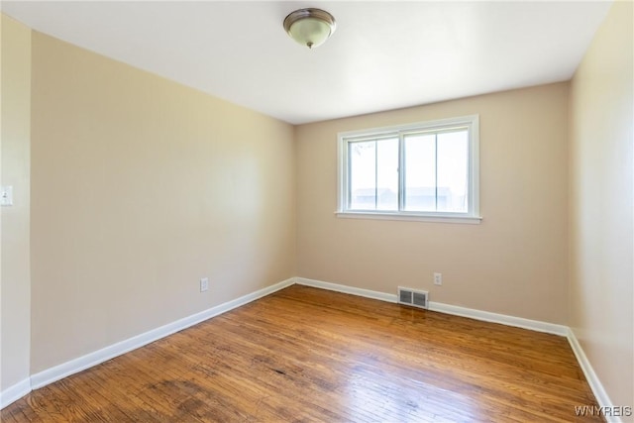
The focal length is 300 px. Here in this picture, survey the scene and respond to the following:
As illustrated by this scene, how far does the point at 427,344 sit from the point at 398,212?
1.49 meters

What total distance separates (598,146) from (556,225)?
1.05 m

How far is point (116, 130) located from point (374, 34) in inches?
79.1

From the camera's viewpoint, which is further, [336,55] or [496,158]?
[496,158]

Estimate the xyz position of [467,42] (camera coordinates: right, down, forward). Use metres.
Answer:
(0.99, -1.12, 2.01)

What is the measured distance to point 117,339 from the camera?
2.35 meters

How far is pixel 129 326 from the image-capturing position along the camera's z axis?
7.98 ft

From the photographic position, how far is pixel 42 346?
1.95 metres

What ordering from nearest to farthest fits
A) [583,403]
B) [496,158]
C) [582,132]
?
[583,403], [582,132], [496,158]

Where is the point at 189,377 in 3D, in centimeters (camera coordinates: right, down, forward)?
(-86, 113, 205)

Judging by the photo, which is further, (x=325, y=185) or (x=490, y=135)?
(x=325, y=185)

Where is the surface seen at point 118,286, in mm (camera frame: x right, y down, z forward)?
(-1542, 585, 2354)

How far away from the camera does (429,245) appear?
333cm

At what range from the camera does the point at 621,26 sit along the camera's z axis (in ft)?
5.02

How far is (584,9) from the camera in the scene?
5.47ft

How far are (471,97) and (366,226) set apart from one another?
1.78 m

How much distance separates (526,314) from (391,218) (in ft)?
5.18

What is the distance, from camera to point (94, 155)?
220cm

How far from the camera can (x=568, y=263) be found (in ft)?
8.73

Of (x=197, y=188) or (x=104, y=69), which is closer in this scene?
(x=104, y=69)

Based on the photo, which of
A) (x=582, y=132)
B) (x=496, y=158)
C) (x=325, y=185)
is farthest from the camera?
(x=325, y=185)

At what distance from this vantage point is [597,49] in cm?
188

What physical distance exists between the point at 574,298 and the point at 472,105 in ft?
6.41
